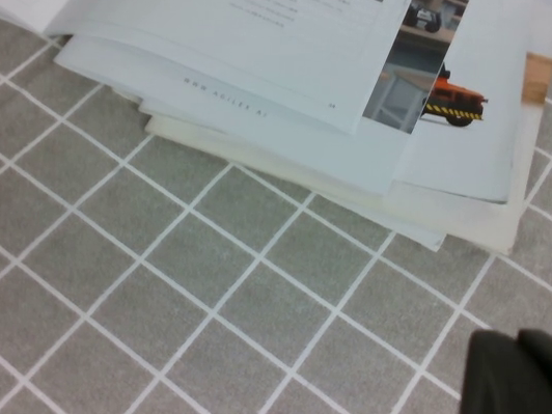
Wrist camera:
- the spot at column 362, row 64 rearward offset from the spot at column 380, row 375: 8.1 cm.
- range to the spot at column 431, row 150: 36.1 cm.
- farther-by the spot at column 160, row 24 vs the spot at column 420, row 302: 5.7 cm.
